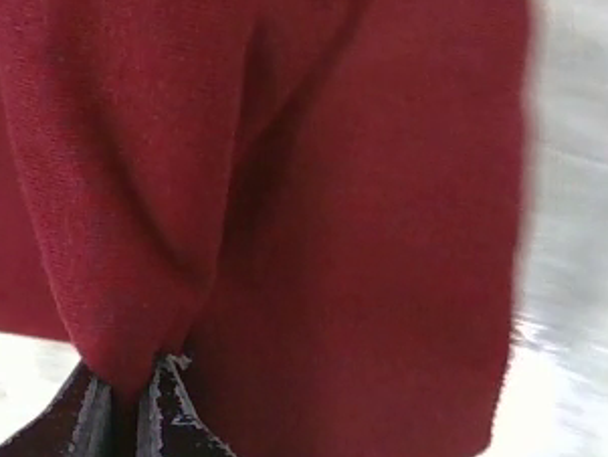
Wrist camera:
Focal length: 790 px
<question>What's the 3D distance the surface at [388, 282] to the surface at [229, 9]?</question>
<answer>0.089 meters.</answer>
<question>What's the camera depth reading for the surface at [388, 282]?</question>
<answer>0.208 meters.</answer>
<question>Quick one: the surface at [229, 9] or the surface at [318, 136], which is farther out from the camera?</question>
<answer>The surface at [318, 136].</answer>
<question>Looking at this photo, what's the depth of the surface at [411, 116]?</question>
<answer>0.208 meters.</answer>
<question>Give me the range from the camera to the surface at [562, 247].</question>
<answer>0.215 meters.</answer>
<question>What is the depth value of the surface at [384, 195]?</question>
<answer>0.207 meters.</answer>
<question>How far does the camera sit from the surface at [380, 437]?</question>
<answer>0.209 meters.</answer>
